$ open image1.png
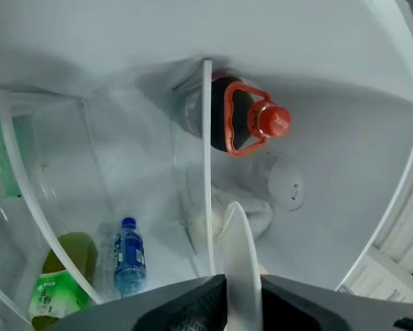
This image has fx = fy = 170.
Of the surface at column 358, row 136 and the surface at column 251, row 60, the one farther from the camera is the surface at column 358, row 136.
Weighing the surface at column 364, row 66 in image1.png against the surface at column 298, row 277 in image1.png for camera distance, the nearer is the surface at column 364, row 66 in image1.png.
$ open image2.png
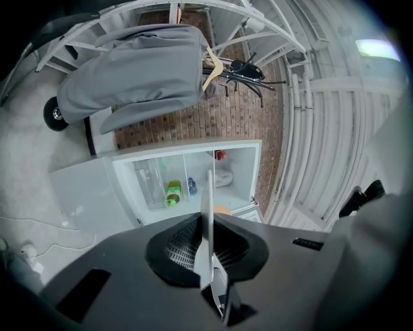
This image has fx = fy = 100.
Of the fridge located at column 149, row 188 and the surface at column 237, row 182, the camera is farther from the surface at column 237, row 182.
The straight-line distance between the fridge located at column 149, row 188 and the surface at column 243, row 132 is one hundred eight centimetres.
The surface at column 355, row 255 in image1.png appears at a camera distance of nineteen centimetres.
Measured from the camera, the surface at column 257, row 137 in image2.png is one hundred fourteen centimetres away.
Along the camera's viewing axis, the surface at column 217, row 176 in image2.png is eighty-five centimetres out.
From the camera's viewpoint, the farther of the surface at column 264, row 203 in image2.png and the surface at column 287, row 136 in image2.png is the surface at column 264, row 203 in image2.png.
